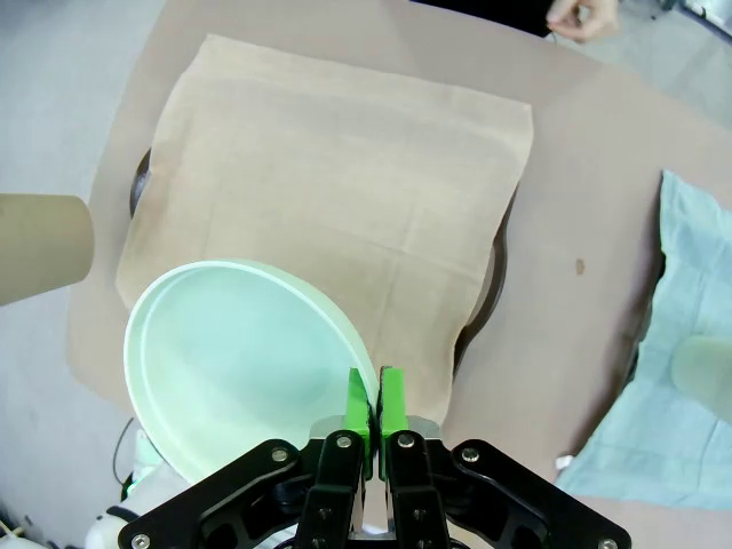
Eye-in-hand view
**Give me the depth of the tan mat at (344,195). Reply in plain English.**
Around 16.5 inches.

**Between the mint green bowl at (235,360) and the tan mat at (344,195), what's the distance? Reply in plain English.**
It comes to 11.1 inches.

**What distance separates the surface at (439,176) from the surface at (471,341)? Reply in plain English.**
roughly 6.7 inches

**Which one is farther, camera-wise: the mint green bowl at (235,360) or the surface at (363,400)? Reply in plain English.**
The mint green bowl at (235,360), I'd say.

**The surface at (633,17) is how far from the camera? Reply in plain English.**
It's about 43.3 inches away.

